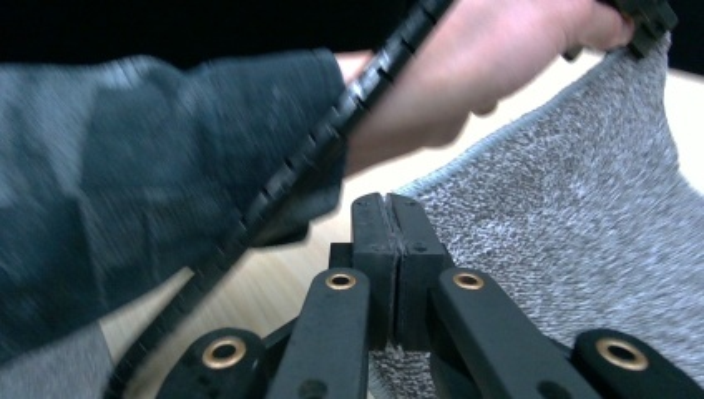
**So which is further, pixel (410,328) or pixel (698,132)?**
Pixel (698,132)

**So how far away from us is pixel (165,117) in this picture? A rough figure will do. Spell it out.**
One hundred twenty millimetres

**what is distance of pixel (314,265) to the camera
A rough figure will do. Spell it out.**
Two hundred fifty-two millimetres

